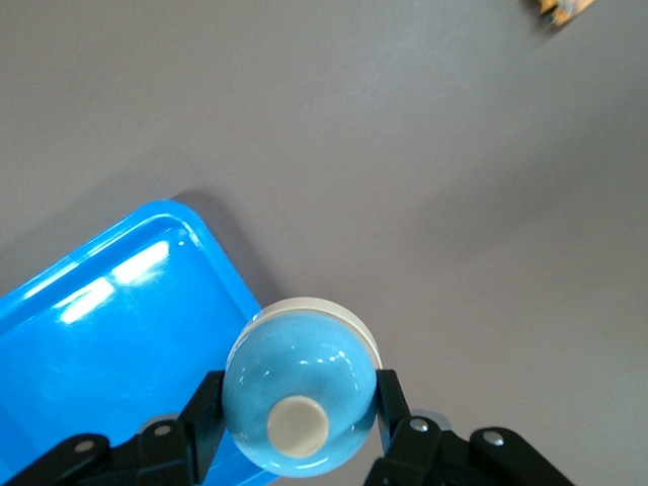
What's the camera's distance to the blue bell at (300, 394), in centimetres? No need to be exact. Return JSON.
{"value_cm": 12}
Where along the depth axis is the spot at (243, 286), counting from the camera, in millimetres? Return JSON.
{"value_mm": 324}
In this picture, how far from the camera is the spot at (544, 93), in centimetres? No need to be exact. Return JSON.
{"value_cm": 33}
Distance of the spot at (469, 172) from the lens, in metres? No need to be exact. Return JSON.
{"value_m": 0.34}
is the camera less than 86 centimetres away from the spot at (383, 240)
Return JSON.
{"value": true}
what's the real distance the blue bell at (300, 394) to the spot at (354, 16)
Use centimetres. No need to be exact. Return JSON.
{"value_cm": 31}
